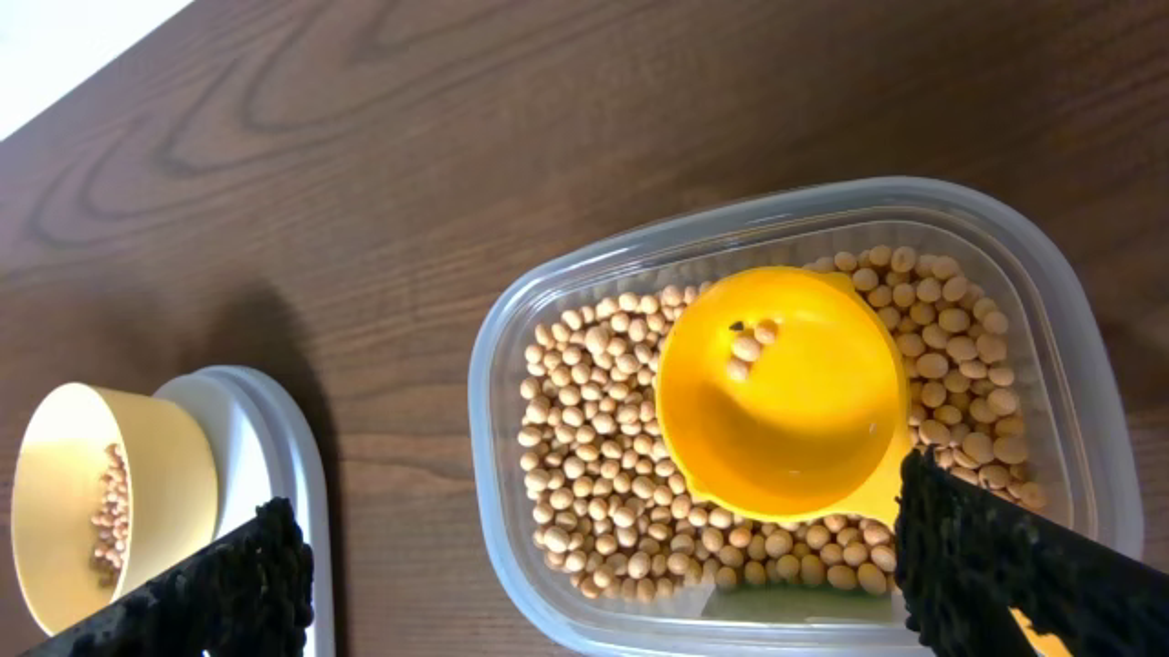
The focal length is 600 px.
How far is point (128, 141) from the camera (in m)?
0.440
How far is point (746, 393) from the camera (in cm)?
18.1
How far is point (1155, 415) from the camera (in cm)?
16.9
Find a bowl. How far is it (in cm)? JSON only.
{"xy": [64, 475], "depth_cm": 31.3}
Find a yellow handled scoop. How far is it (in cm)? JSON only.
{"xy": [777, 393], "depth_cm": 17.6}
